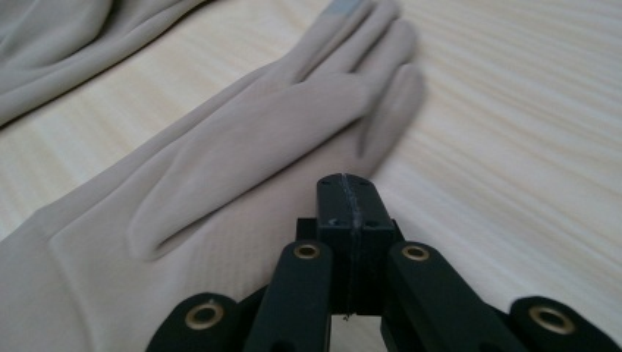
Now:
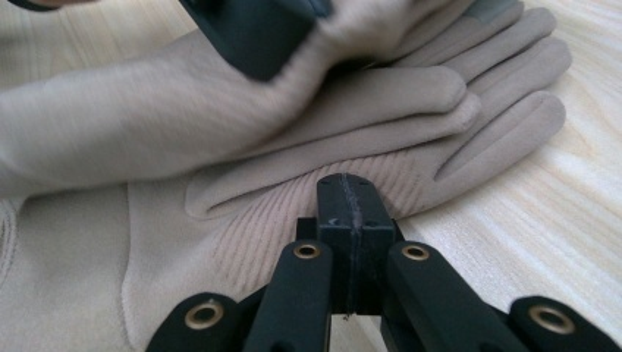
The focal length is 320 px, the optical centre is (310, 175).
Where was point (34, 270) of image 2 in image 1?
out of view
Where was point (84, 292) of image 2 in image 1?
out of view
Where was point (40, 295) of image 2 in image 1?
out of view
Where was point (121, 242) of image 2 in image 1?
out of view
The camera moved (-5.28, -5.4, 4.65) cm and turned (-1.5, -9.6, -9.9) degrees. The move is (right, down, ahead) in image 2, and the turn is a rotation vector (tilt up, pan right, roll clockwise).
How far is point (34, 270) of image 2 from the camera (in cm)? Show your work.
In image 1: out of view, so can't triangulate
Depth by eye ≈ 10.4 cm
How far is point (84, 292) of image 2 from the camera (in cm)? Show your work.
In image 1: out of view, so can't triangulate
Depth by eye ≈ 9.8 cm
